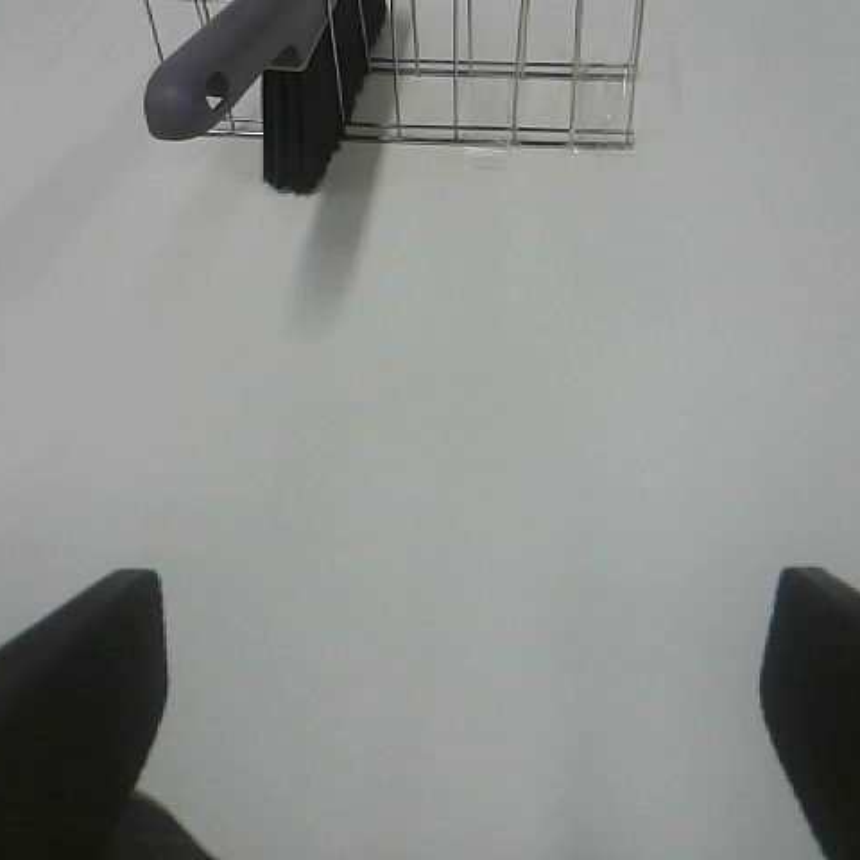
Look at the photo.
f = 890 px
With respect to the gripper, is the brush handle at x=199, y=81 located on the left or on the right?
left
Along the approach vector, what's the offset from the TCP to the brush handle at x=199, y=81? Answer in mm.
303
